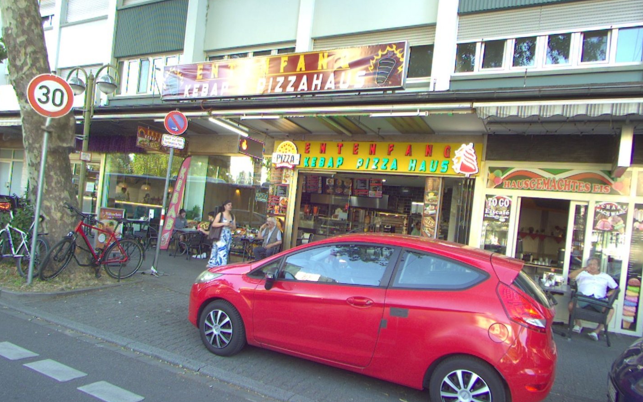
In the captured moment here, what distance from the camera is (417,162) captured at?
9.78m

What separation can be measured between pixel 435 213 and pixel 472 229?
132cm

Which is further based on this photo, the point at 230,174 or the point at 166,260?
the point at 230,174

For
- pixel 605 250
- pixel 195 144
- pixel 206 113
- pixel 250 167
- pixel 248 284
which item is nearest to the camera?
pixel 248 284

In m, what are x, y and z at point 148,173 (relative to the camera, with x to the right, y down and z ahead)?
(-8.45, -1.29, 21.52)

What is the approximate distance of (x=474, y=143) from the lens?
938cm

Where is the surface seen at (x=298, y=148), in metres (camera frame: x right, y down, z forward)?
(-0.58, -1.24, 11.16)

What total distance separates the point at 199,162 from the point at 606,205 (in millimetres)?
10105

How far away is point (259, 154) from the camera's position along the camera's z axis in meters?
11.0

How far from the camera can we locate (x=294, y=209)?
11.2 meters

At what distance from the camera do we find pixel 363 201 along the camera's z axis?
618 inches

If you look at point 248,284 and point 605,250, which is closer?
point 248,284

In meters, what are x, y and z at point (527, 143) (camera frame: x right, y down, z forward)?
(3.96, -1.05, 8.94)

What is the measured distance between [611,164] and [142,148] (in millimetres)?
10271

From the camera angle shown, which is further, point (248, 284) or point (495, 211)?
point (495, 211)

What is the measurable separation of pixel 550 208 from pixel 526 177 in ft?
14.7

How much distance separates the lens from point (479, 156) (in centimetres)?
927

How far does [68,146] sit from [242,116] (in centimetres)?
389

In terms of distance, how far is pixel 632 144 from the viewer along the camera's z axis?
7013 millimetres

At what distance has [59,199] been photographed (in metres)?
6.80

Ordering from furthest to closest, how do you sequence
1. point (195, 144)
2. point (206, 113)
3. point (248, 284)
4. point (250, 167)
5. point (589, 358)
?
point (195, 144), point (250, 167), point (206, 113), point (589, 358), point (248, 284)

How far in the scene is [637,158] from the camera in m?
8.15

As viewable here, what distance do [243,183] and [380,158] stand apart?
4029 millimetres
